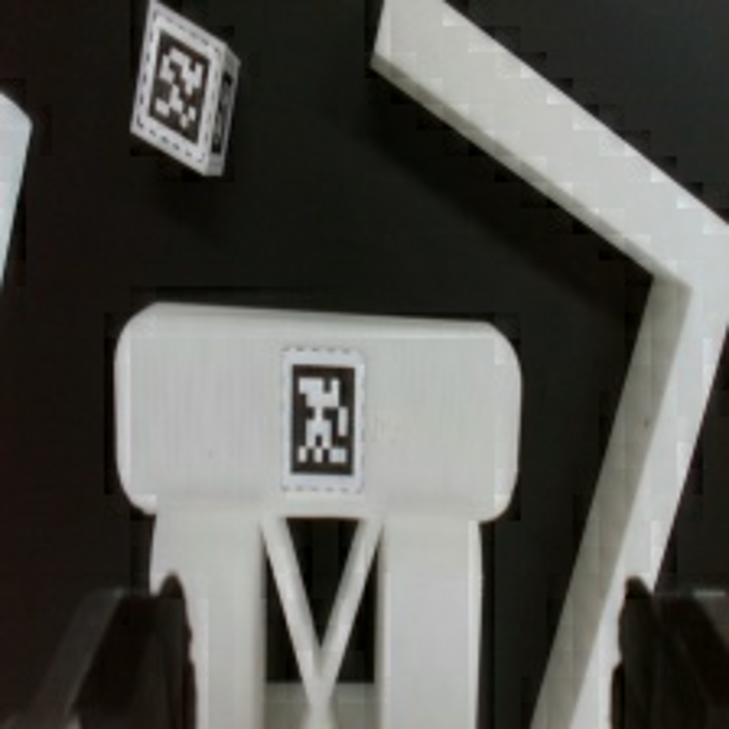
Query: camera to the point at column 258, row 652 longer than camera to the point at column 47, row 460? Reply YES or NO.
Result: NO
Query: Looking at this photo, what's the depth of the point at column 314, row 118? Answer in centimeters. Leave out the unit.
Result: 23.8
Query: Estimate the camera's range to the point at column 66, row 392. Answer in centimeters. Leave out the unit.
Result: 24.4
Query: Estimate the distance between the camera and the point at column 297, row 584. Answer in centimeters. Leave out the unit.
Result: 16.8
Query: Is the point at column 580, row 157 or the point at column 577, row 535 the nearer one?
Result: point at column 580, row 157
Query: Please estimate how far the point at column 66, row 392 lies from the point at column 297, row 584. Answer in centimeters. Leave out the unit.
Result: 14.5
